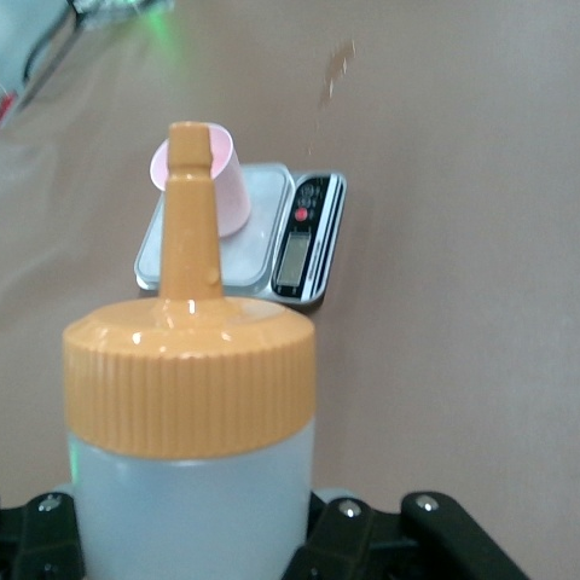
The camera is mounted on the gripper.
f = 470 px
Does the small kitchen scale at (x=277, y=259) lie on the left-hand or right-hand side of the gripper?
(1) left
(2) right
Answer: (2) right
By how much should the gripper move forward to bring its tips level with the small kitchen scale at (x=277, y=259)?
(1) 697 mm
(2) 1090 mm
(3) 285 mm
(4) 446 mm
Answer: (3) 285 mm
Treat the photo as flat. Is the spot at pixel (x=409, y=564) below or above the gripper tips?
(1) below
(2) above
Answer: (1) below
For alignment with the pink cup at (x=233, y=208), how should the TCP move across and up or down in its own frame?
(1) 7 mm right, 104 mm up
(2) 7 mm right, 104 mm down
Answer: (1) 7 mm right, 104 mm up
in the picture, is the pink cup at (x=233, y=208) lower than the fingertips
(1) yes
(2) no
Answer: (2) no
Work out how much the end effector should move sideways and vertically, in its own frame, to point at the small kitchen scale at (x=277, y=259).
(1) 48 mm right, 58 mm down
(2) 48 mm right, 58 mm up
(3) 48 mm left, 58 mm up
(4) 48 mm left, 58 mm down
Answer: (2) 48 mm right, 58 mm up
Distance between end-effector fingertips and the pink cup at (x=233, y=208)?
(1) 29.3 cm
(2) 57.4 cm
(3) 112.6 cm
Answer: (1) 29.3 cm
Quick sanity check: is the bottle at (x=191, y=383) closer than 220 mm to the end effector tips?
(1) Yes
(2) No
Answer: (1) Yes
